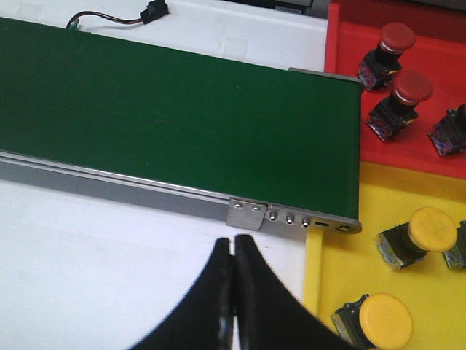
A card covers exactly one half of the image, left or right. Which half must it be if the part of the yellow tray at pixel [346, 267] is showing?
Left
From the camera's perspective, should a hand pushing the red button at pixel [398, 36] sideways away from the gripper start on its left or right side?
Left
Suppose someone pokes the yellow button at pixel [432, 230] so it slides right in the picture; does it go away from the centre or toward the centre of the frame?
Away from the centre
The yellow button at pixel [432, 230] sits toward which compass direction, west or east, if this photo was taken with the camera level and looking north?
East
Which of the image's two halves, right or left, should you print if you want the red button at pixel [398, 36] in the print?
Right
